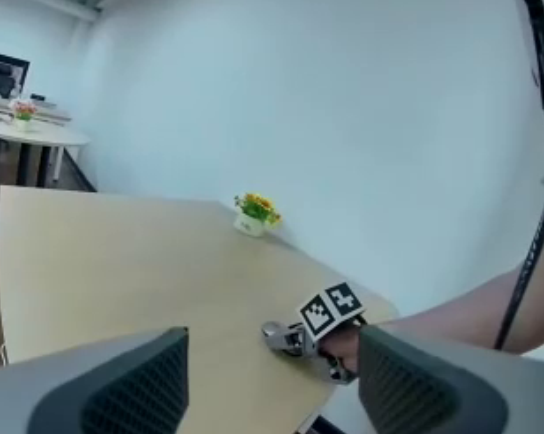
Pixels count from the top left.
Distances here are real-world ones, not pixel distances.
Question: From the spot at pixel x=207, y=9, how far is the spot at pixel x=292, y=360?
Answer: 2177 mm

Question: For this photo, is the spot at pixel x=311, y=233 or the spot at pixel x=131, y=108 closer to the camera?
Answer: the spot at pixel x=311, y=233

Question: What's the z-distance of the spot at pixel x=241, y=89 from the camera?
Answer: 1380 mm

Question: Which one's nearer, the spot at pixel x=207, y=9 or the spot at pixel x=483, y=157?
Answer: the spot at pixel x=483, y=157

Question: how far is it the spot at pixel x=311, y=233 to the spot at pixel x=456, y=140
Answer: 667 mm

